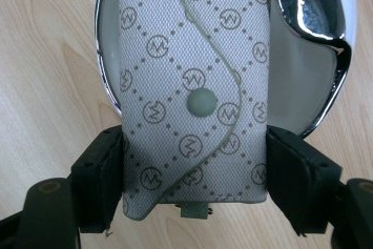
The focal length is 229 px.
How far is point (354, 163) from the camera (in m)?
0.238
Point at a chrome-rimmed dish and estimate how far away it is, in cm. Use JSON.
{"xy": [332, 58], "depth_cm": 10.0}
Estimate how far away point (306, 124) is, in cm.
11.3
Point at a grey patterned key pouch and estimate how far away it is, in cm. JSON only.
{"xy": [194, 99], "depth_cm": 8.2}
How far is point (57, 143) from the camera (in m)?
0.200
